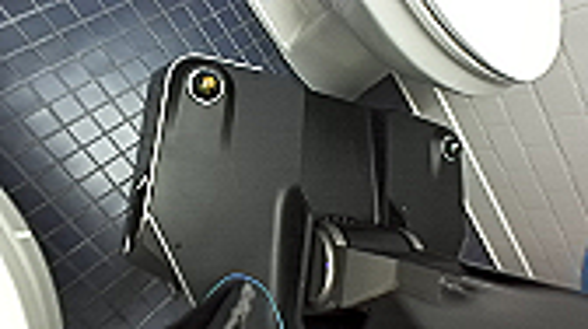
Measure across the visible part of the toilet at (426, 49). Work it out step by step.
Physical span ≈ 55.5 cm
Edges: (281, 49), (554, 49)
Apparent span = 554 - 281 = 273 px
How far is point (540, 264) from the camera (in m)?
1.056
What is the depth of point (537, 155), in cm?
83.4
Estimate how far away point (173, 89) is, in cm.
44.3
